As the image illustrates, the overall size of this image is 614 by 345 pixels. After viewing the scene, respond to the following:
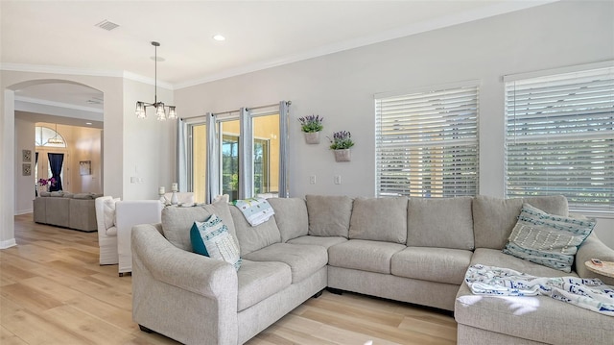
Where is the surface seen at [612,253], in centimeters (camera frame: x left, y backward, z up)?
(-212, -222, -56)

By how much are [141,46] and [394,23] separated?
332 centimetres

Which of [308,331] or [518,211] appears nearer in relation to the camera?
[308,331]

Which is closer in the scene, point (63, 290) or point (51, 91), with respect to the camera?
point (63, 290)

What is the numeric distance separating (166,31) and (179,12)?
0.56m

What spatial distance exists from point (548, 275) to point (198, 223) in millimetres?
2590

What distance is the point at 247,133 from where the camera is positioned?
5164 mm

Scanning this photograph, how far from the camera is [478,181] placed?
349 centimetres

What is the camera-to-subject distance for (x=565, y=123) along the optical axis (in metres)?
3.11

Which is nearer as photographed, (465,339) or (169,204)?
(465,339)

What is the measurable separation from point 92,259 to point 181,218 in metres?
2.86

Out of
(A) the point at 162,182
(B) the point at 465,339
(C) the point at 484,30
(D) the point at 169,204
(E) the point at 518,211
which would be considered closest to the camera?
(B) the point at 465,339

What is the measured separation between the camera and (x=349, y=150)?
418 centimetres

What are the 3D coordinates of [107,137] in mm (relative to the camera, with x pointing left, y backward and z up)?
(3398, -5453, 590)

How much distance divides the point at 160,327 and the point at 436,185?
3.10m

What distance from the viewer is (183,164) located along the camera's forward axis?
5.93 meters

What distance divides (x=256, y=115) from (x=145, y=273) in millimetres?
3305

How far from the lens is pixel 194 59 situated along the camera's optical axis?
4824 millimetres

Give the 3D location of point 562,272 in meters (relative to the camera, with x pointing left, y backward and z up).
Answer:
(-1.89, -2.37, -0.74)

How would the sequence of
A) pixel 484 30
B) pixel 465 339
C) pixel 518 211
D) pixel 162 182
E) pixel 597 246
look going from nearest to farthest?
pixel 465 339 < pixel 597 246 < pixel 518 211 < pixel 484 30 < pixel 162 182

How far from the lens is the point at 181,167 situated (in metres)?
5.91

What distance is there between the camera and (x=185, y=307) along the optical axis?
2090 millimetres

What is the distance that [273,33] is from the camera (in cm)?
393
